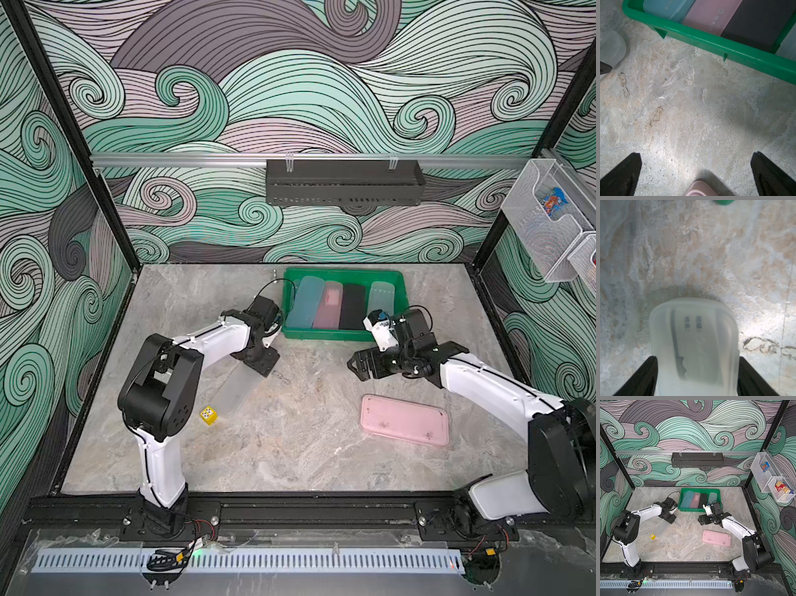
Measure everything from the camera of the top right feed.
Question: how far till the fingertips are even with the green storage box near (740, 56)
(in millimetres)
Answer: 75

Question: Left or right: where is the green storage box near (740, 56) relative to the jaws?
Answer: right

Question: Lining up with the pink pencil case near (700, 190) — what's the left/right and up/down move for the gripper? (in millimetres)
Answer: right: 8, then down: 85

Question: how far till the fingertips are even with the pink pencil case near (700, 190)
(in millimetres)
Answer: 20

